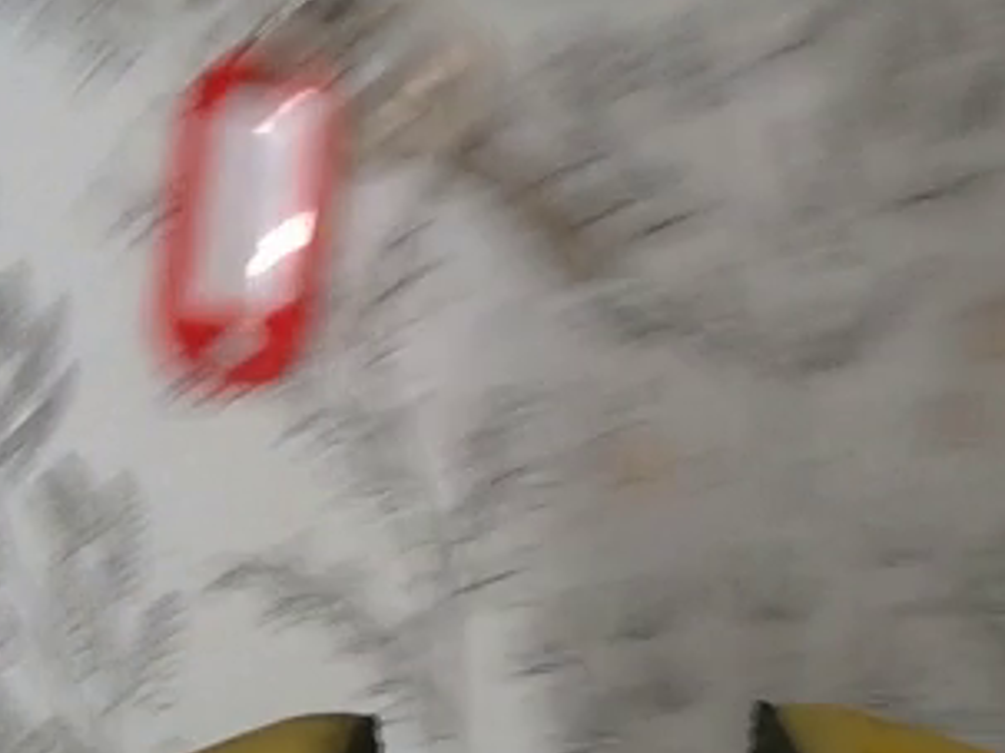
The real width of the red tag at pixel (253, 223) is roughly two centimetres.
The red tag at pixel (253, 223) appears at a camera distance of nineteen centimetres.
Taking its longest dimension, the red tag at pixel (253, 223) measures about five centimetres.
